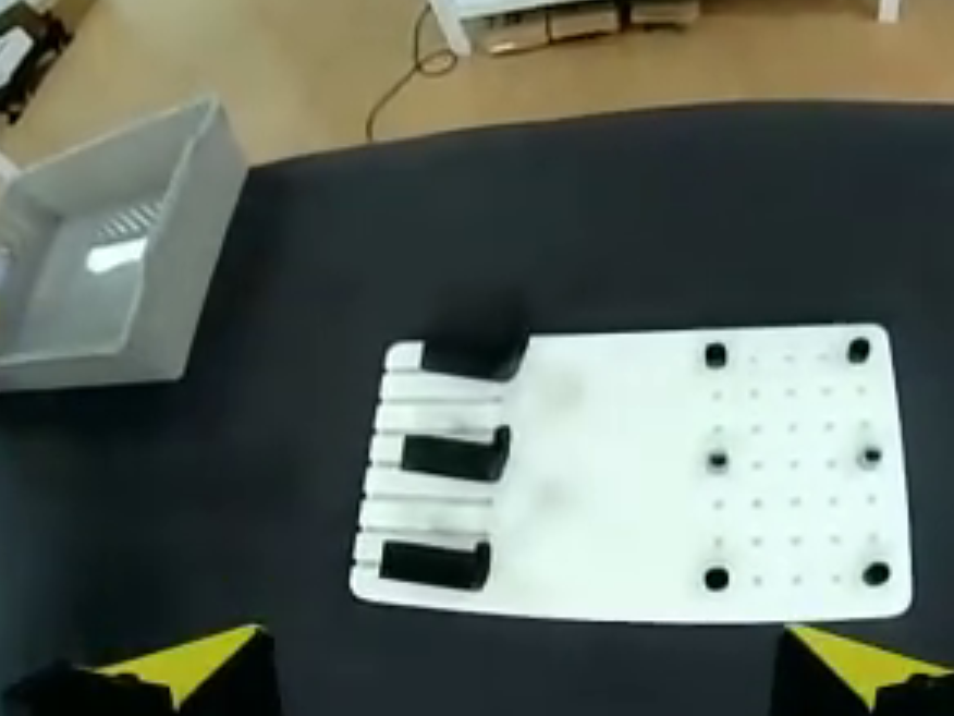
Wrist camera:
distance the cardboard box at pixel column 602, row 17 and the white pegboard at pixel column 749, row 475 1611 mm
